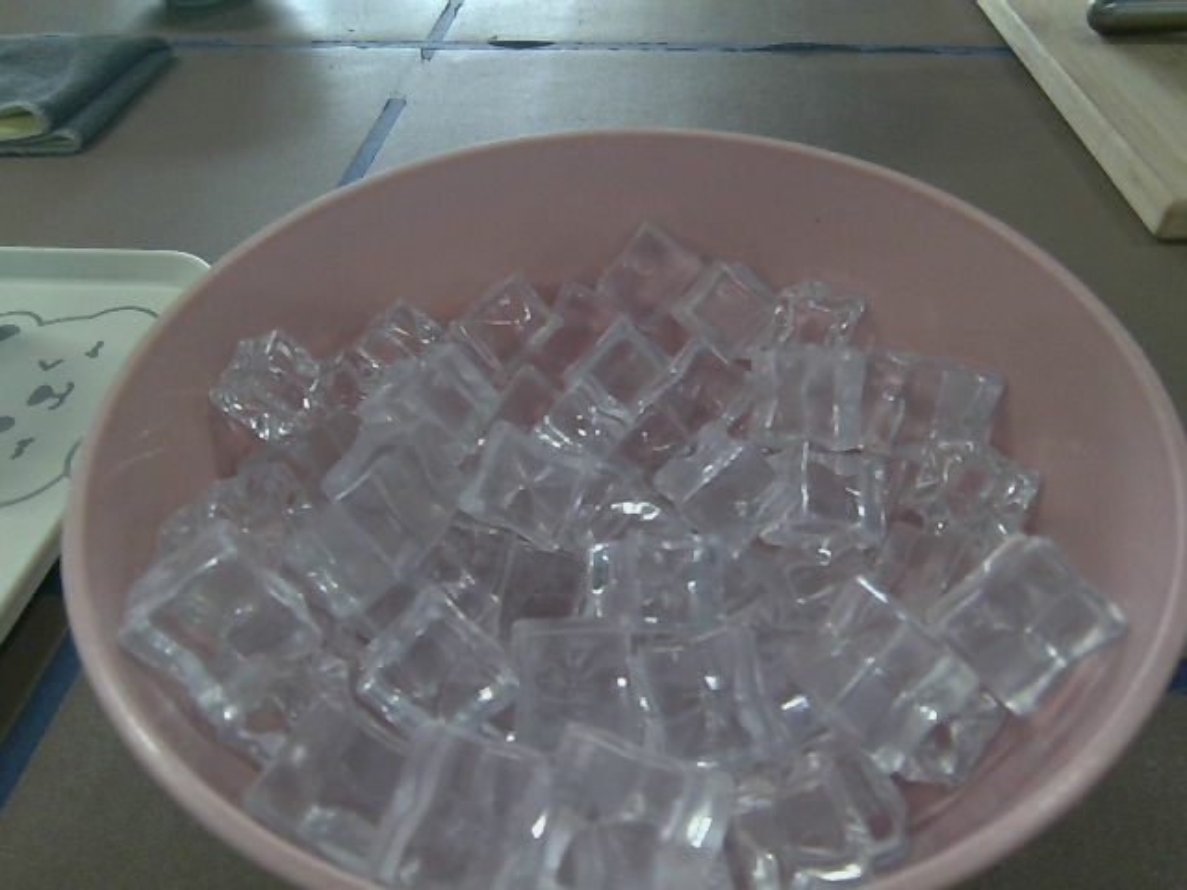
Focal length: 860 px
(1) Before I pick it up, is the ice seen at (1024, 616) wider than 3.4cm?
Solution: No.
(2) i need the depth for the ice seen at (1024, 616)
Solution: 14.8cm.
